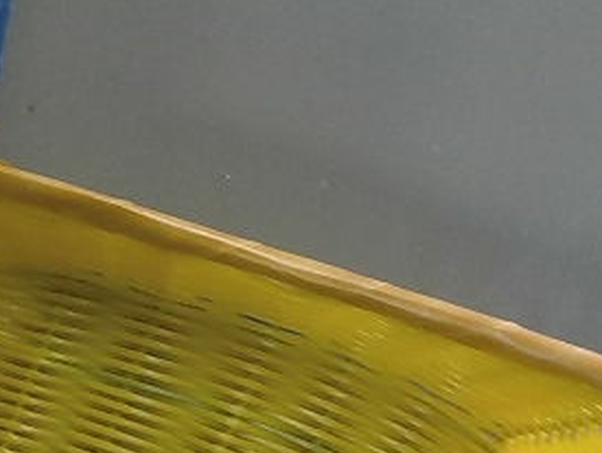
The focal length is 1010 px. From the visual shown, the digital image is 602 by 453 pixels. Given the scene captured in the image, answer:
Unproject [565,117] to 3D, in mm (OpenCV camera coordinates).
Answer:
(104, -44, 416)

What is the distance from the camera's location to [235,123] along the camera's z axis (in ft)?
1.320

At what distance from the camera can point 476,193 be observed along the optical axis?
0.413 m

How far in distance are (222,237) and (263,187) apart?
0.073 m

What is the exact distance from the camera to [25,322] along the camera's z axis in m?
0.383

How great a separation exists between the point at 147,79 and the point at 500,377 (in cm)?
17.2

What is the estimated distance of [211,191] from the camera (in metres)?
0.401

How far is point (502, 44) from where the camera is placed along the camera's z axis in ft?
1.356

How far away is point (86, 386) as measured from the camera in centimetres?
38.6

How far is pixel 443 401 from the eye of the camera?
399mm

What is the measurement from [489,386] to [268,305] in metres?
0.084

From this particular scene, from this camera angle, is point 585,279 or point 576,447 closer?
point 576,447

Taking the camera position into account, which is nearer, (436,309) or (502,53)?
(436,309)

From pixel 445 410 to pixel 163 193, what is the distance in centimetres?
13.5

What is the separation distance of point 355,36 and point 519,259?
109 millimetres

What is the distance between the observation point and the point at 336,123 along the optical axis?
1.335 feet

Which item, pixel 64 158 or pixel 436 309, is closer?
pixel 436 309

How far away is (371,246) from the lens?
40.8 centimetres

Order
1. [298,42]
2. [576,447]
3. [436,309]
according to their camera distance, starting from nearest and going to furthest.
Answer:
[436,309], [576,447], [298,42]

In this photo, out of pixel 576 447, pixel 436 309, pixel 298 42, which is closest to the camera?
pixel 436 309

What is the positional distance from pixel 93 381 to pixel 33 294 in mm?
40

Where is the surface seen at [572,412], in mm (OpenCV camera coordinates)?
(93, 64, 375)

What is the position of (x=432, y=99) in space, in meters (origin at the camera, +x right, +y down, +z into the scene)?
(0.052, -0.051, 0.411)
